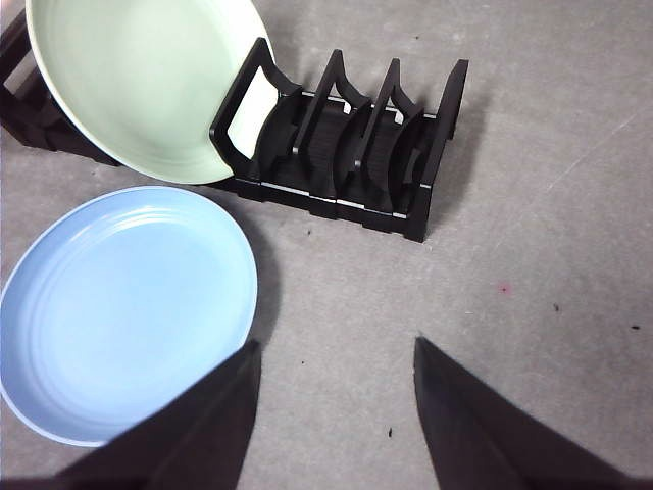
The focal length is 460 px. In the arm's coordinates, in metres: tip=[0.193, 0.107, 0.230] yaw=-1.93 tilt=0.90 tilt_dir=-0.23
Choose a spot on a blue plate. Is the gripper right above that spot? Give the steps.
Blue plate: at (123, 307)
Spot straight below the gripper: (385, 447)
Gap right in the picture ≈ -0.198 m
Gap up in the picture ≈ 0.101 m
Picture right, in the arm's axes = (cos(yaw), sin(yaw)) = (cos(-1.93), sin(-1.93)) = (-0.352, -0.936)
Picture up, in the arm's axes = (-sin(yaw), cos(yaw)) = (0.936, -0.352)
Move = gap right × picture right + gap up × picture up = -0.198 × (-0.352, -0.936) + 0.101 × (0.936, -0.352) = (0.164, 0.150) m
Goal = tip + move = (0.193, 0.107) + (0.164, 0.150) = (0.357, 0.257) m
Distance to move = √(0.164² + 0.150²) = 0.222 m
Lined up (within 0.02 m)? 0.222 ≥ 0.02, so no
